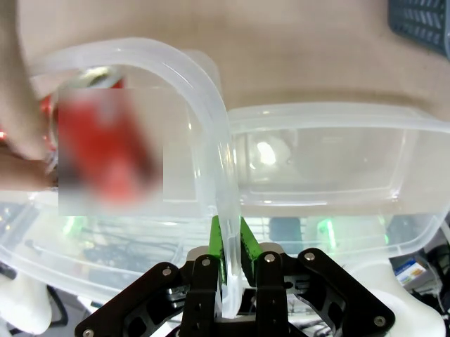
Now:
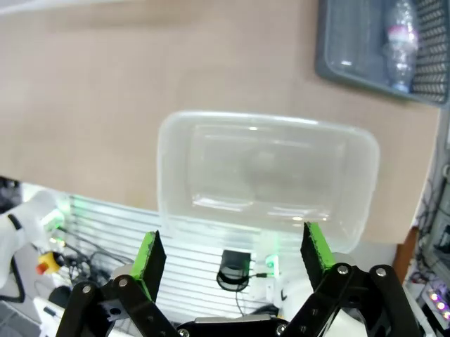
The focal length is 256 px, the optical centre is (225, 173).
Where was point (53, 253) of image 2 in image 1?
[84, 252]
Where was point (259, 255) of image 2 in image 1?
[310, 222]
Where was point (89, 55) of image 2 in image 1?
[50, 45]
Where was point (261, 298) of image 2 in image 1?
hidden
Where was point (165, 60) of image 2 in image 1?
[164, 27]
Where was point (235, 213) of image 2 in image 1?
[293, 206]
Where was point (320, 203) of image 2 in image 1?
[388, 183]
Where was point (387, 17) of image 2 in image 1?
out of view
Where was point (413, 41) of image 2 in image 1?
out of view
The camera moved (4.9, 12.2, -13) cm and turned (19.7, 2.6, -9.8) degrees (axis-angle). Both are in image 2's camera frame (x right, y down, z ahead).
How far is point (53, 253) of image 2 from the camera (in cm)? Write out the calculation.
In image 1: (84, 252)
Lens distortion: too large to triangulate
Depth ≈ 74.0 cm
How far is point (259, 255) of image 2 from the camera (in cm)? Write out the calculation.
In image 1: (310, 222)
Lens distortion: small
Corrected for the turn = (310, 222) rotated by (-19.7, -2.6, 9.8) degrees = (290, 338)
Shift in y = 338 − 255 = 83 px
Pixels from centre = 338 − 173 = 165 px
Depth = (focal length × move down − pixels from centre × move ahead) / shift = (256 × 12.2 − 165 × (-13)) / 83 = (3123.2 − (-2145)) / 83 = 5268.2 / 83 = 63.5 cm
